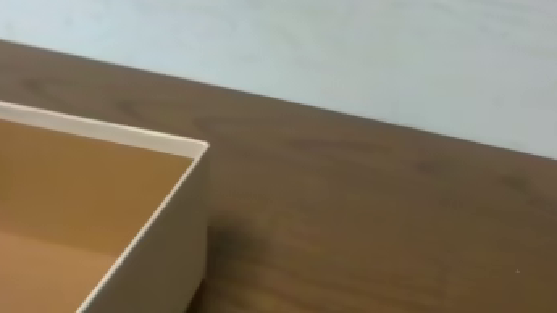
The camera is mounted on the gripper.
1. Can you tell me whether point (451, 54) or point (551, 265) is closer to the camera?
Point (551, 265) is closer to the camera.
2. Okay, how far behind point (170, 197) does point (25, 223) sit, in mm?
Approximately 112 mm.
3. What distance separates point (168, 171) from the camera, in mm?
It's about 325 mm away.
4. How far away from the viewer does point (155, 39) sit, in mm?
Maybe 644 mm.
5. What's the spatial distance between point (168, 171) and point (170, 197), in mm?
~70 mm
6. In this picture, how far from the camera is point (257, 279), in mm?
359 mm, roughly.
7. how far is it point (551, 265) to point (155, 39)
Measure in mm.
~493 mm
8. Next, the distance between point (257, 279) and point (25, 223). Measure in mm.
approx 164 mm
